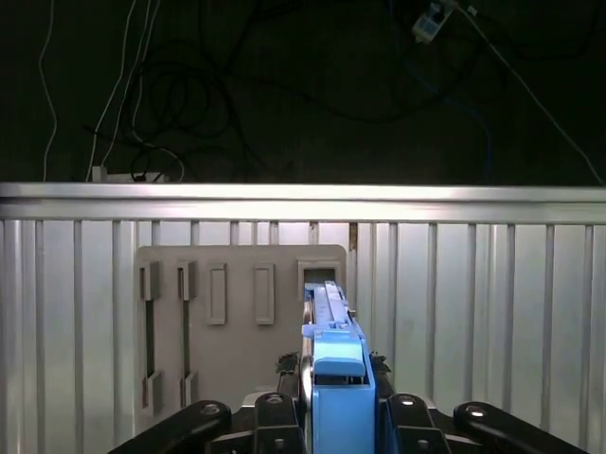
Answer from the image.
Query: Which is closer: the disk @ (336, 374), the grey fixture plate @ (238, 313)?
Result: The disk, I think.
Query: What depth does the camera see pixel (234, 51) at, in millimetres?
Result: 1191 millimetres, roughly.
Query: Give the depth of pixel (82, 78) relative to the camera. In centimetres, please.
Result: 121.0 centimetres from the camera.
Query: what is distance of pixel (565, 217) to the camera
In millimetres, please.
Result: Roughly 374 millimetres.
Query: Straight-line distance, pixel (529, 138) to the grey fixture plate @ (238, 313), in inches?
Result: ~47.9 inches
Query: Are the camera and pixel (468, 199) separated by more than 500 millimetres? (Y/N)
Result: N
